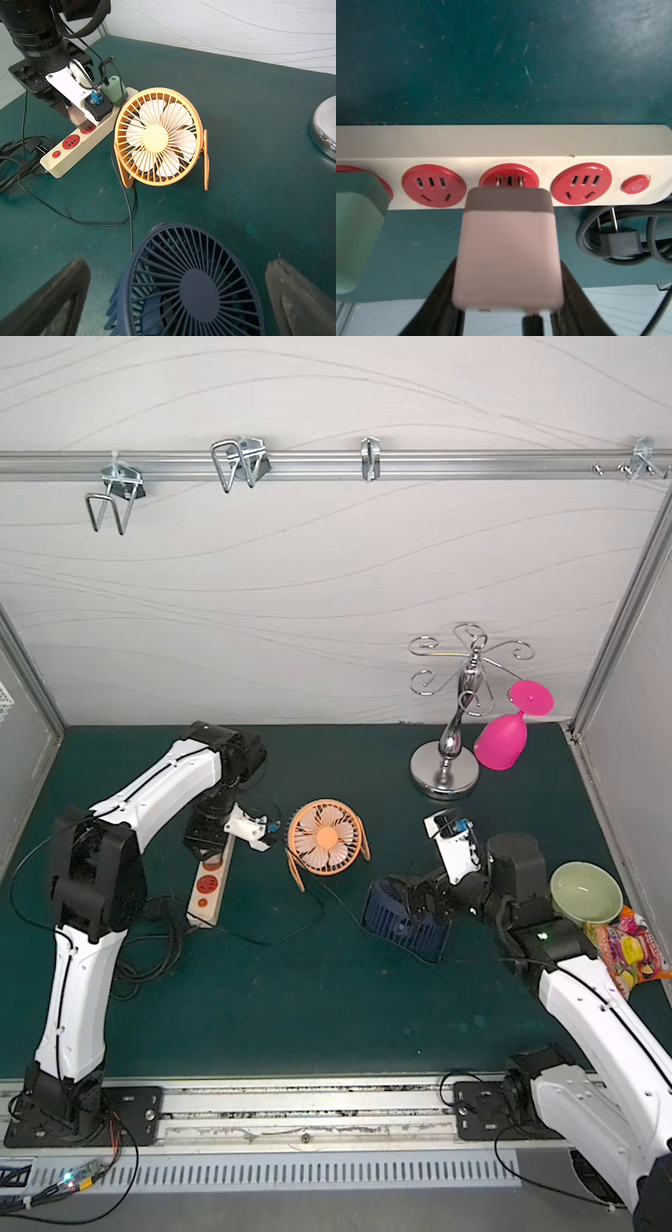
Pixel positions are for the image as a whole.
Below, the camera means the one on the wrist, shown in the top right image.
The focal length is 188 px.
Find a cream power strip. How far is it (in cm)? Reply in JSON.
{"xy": [475, 145], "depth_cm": 10.5}
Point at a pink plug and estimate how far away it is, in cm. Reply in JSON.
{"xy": [507, 253], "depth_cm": 7.2}
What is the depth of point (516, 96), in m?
0.106
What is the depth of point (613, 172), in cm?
11.2
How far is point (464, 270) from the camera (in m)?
0.070
